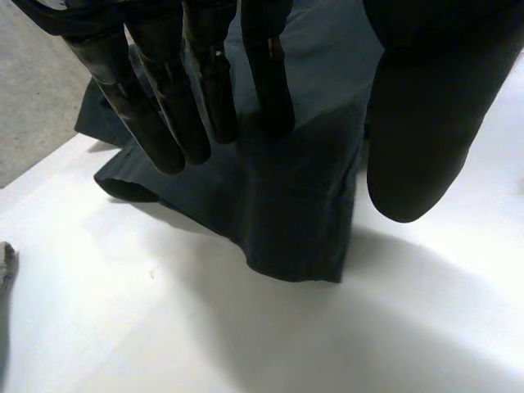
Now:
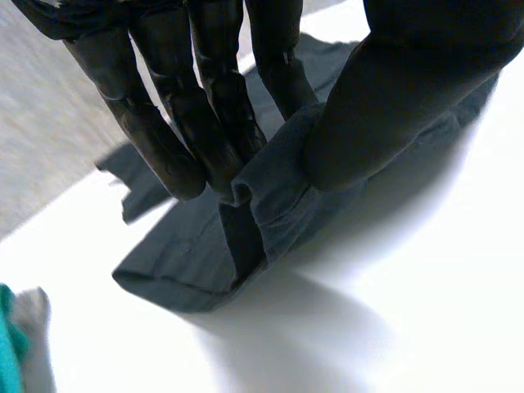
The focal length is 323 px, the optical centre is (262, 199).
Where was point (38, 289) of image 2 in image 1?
[6, 247]
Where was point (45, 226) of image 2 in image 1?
[28, 184]
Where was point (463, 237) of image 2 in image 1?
[501, 184]
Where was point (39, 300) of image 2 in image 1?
[4, 260]
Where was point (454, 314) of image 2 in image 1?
[489, 278]
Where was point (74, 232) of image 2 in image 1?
[54, 190]
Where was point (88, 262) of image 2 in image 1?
[63, 219]
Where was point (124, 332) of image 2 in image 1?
[88, 294]
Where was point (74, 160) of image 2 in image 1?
[60, 116]
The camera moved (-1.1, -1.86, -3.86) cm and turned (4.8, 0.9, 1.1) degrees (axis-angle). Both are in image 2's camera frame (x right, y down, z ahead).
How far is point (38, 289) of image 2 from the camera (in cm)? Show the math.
Match in image 1: (6, 247)
Lens distortion: small
Corrected for the turn = (6, 247) rotated by (-4.8, -0.9, -1.1) degrees = (-6, 281)
Shift in x = -6 - 38 = -44 px
Pixels from centre = -6 - 262 = -268 px
Depth = (focal length * move right - pixels from centre * move ahead) / shift = (323 * (-1.1) - (-268) * (-3.86)) / (-44) = (-355.3 - 1034.48) / (-44) = -1389.78 / (-44) = 31.6 cm
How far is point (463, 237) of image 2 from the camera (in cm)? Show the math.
Match in image 1: (501, 184)
Lens distortion: small
Corrected for the turn = (501, 184) rotated by (-4.8, -0.9, -1.1) degrees = (493, 207)
Shift in x = 493 - 463 = 30 px
Pixels from centre = 493 - 262 = 231 px
Depth = (focal length * move right - pixels from centre * move ahead) / shift = (323 * (-1.1) - 231 * (-3.86)) / 30 = (-355.3 - (-891.66)) / 30 = 536.36 / 30 = 17.9 cm
